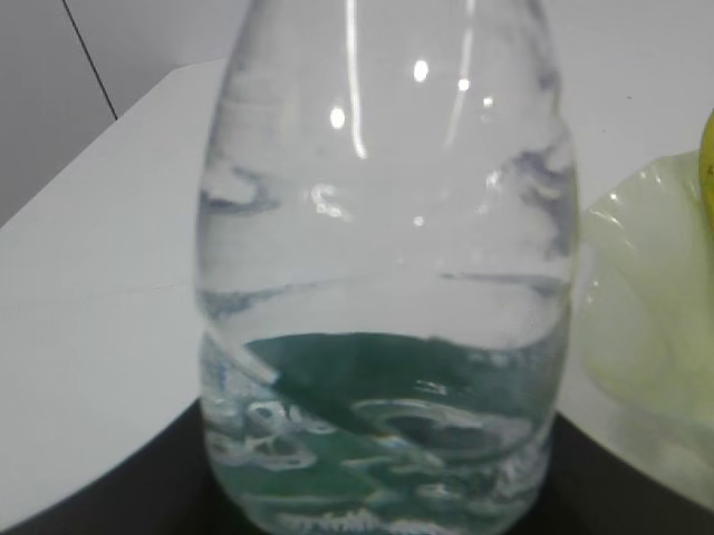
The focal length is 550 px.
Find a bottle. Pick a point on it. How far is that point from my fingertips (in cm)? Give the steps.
Where the fingertips would meet: at (368, 394), depth ≈ 12.0 cm
Bottle: at (447, 236), depth ≈ 33.6 cm
Ahead = object depth - fingertip depth = 33.6 - 12.0 = 21.6 cm
Right of the fingertips ≈ 5.3 cm
Down from the fingertips ≈ -4.0 cm
Total distance = √(ahead² + right² + down²) = √(21.6² + 5.3² + (-4.0)²) = 22.6 cm
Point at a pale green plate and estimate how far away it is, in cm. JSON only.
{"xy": [665, 266], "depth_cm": 21.2}
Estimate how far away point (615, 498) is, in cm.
6.7
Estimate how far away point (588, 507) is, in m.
0.065
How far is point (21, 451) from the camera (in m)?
0.237
